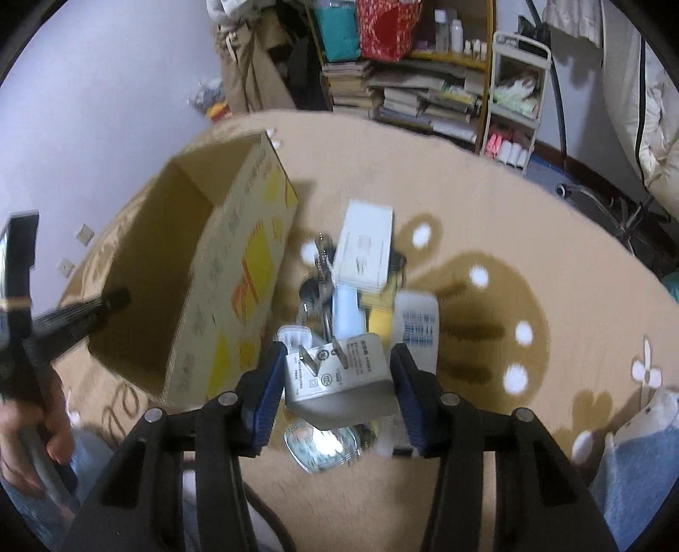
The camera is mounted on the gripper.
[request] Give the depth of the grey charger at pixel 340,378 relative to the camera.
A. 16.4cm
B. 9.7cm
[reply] B.
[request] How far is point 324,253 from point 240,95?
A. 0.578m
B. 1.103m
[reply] B.
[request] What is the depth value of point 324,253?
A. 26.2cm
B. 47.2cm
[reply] A.
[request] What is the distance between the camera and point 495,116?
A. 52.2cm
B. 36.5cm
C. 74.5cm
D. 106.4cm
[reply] C.
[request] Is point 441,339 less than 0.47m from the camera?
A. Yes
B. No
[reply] A.
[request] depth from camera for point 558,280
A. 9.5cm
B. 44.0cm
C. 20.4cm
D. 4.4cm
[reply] C.
